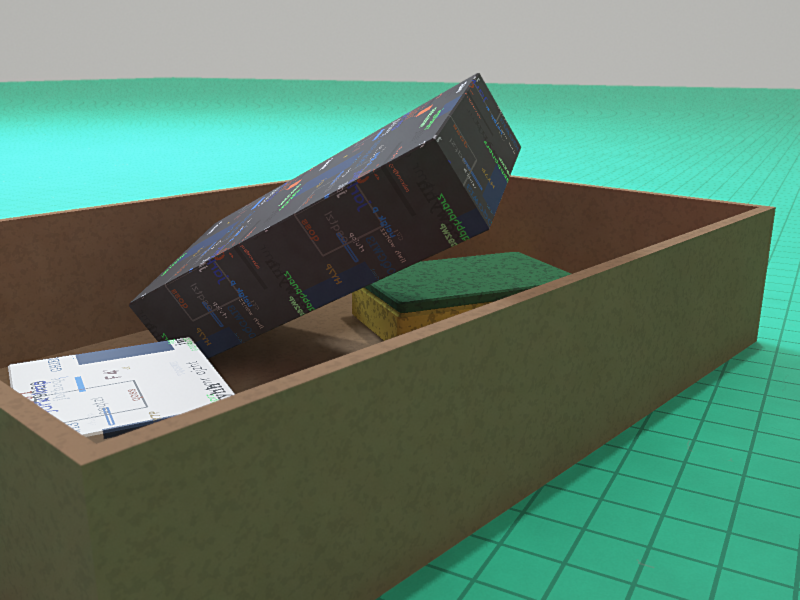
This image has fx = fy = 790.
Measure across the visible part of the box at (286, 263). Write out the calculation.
Physical span ~ 19.5 cm
Edges: (156, 338), (513, 133)
Apparent span = sqrt((513 - 156)**2 + (338 - 133)**2) = 412 px
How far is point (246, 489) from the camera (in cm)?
18.4
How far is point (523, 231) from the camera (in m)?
0.524
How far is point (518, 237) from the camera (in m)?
0.527
